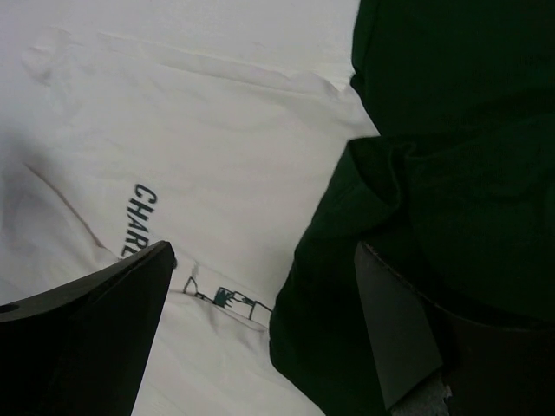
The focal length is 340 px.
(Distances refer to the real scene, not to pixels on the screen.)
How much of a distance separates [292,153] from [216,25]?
5.04 inches

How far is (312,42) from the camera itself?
0.25 meters

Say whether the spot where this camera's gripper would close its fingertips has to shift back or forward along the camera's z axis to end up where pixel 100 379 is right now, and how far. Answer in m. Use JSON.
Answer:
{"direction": "back", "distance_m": 0.059}

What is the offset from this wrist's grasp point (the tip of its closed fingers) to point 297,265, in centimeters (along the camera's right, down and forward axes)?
(2.0, 1.9, 8.4)

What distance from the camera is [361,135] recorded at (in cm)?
23.6

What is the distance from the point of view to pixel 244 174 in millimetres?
278

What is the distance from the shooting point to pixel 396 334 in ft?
0.33

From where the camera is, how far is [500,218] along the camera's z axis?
0.20 metres

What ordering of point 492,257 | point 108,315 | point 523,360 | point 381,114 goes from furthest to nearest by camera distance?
point 381,114
point 492,257
point 108,315
point 523,360

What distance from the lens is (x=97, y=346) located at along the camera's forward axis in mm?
89

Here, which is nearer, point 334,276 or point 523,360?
point 523,360

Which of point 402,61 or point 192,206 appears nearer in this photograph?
point 402,61

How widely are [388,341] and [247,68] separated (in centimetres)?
23.3

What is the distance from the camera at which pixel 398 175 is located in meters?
0.21

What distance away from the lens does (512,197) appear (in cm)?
19.1

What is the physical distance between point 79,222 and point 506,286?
0.40 metres

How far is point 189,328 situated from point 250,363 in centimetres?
6.6

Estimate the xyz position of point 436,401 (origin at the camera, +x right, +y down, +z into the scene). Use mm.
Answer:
(36, 43, 76)

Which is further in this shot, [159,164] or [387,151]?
[159,164]

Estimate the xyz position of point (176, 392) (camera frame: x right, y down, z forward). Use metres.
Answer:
(-0.099, 0.176, 0.330)

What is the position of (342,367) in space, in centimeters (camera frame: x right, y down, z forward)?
(4.4, 10.6, 23.2)

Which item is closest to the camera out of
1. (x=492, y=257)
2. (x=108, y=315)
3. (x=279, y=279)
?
(x=108, y=315)

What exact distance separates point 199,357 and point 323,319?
0.14 meters

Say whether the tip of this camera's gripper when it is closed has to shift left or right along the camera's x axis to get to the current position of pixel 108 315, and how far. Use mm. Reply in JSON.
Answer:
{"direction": "left", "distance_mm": 41}

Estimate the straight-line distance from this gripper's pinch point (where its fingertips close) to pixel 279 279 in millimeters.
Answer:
128

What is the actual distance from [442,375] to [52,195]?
1.424 feet

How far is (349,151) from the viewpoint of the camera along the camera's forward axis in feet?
0.72
